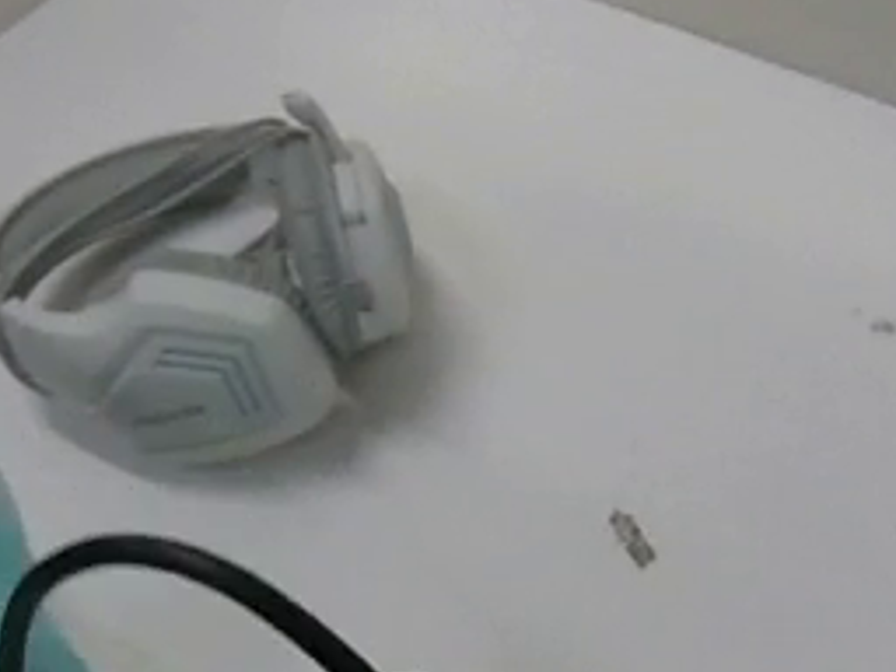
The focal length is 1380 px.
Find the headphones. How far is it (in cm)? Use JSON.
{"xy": [201, 355], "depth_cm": 56.9}
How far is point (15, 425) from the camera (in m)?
0.657
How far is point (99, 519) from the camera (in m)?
0.619
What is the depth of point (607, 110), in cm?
74.9
